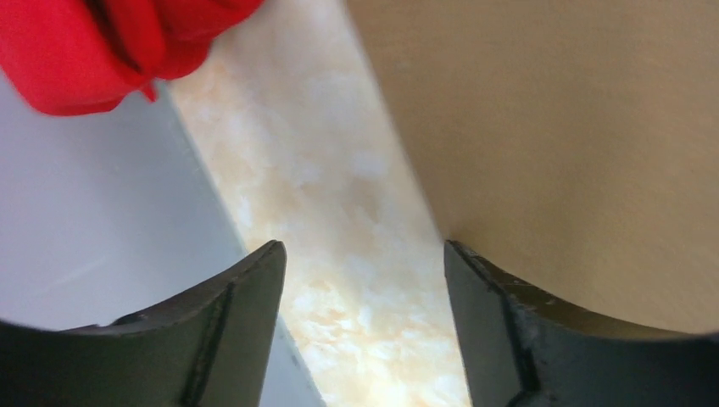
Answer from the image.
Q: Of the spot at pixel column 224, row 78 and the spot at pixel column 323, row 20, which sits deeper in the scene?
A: The spot at pixel column 224, row 78.
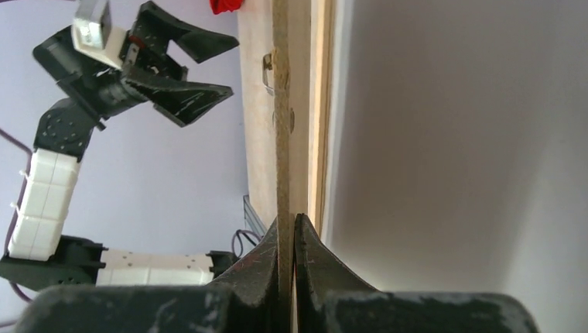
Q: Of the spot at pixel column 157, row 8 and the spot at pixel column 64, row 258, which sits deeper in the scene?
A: The spot at pixel column 64, row 258.
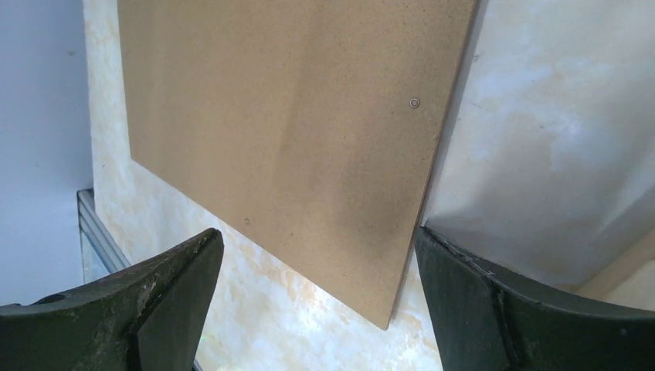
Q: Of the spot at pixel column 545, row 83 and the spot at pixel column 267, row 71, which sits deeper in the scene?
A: The spot at pixel column 267, row 71.
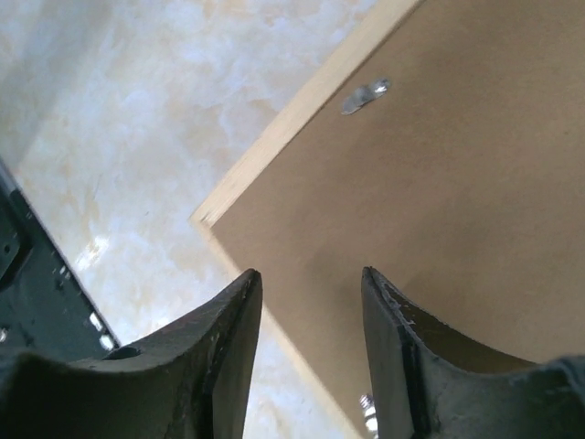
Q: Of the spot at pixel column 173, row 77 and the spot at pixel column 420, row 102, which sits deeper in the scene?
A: The spot at pixel column 173, row 77.
